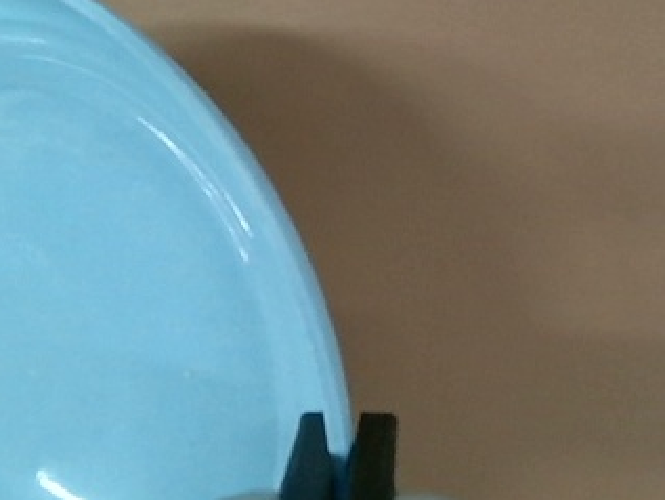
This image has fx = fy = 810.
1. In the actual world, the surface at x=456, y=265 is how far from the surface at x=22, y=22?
Around 15.6 cm.
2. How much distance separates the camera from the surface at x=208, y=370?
Around 15.5 cm.
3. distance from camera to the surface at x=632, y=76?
Around 23.4 cm.
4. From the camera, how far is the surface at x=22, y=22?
Around 13.9 cm.
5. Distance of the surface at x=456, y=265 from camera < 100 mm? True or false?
False.
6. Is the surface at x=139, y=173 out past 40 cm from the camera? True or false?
False.
